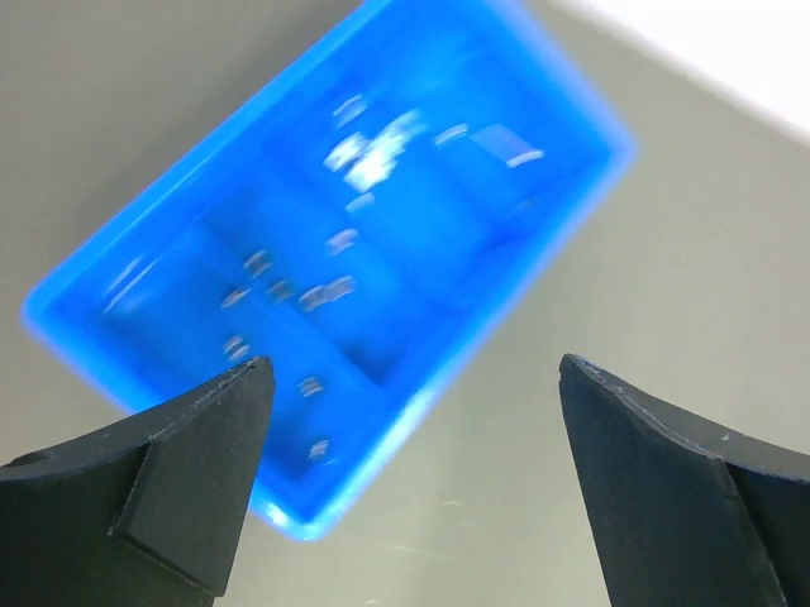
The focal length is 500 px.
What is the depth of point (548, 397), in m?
0.42
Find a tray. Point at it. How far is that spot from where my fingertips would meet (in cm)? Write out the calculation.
Where the fingertips would meet: at (414, 368), depth ~ 14.9 cm
Tray: at (430, 253), depth ~ 39.3 cm
Ahead = object depth - fingertip depth = 39.3 - 14.9 = 24.4 cm
Right of the fingertips ~ 1.4 cm
Down from the fingertips ~ -5.9 cm
Straight-line distance = sqrt(ahead**2 + right**2 + down**2) = sqrt(24.4**2 + 1.4**2 + (-5.9)**2) = 25.1 cm
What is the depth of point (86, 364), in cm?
24.7
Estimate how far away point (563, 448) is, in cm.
42.0
